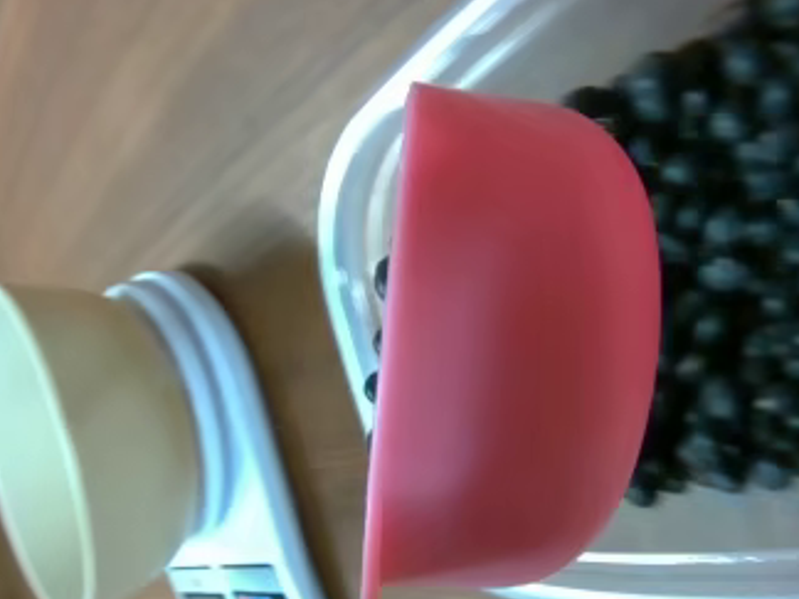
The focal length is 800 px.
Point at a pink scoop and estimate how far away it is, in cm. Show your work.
Position in the image: (516, 378)
Endpoints: (383, 352), (651, 379)
Apparent size = sqrt((651 - 383)^2 + (379 - 352)^2) = 269 px
True size ≈ 3.2 cm
Distance from the camera = focal length * true size / apparent size = 800 * 3.2 / 269 = 9.5 cm
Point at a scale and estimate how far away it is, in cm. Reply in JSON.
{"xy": [242, 580], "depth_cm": 40.7}
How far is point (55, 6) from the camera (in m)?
0.49
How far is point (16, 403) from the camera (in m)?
0.44
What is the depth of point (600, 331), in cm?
9.1
